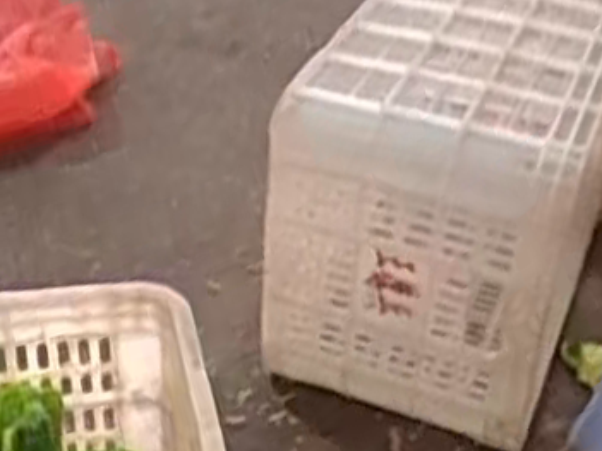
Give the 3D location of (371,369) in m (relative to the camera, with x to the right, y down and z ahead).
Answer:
(0.074, 0.151, 1.187)

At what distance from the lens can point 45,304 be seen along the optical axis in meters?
0.881

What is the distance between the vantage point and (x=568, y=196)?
3.268 ft

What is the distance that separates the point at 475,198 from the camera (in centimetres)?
103.0

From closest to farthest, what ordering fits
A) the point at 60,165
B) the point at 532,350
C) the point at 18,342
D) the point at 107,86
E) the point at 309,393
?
1. the point at 18,342
2. the point at 532,350
3. the point at 309,393
4. the point at 60,165
5. the point at 107,86

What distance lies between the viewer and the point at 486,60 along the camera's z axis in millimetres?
1184

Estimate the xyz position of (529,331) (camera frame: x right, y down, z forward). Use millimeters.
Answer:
(215, 100, 1069)

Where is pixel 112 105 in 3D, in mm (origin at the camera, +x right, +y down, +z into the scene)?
(-299, -190, 1788)

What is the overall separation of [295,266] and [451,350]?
7.10 inches

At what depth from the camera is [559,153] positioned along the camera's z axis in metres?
0.996

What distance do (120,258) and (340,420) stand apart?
398mm

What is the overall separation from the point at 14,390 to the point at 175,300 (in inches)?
5.82

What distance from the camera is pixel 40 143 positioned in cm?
161.8

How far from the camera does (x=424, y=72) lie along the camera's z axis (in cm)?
113.1

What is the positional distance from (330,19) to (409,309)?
1.256 metres

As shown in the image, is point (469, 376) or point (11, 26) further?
point (11, 26)

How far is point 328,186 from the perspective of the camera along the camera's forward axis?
44.98 inches

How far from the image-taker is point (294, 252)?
1163 millimetres

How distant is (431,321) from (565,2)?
0.436 meters

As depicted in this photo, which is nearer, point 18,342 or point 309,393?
point 18,342

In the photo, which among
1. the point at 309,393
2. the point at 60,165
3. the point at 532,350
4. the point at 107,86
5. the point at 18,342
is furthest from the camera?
the point at 107,86

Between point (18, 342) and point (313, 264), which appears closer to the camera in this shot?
point (18, 342)

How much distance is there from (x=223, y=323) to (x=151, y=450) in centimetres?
35.1
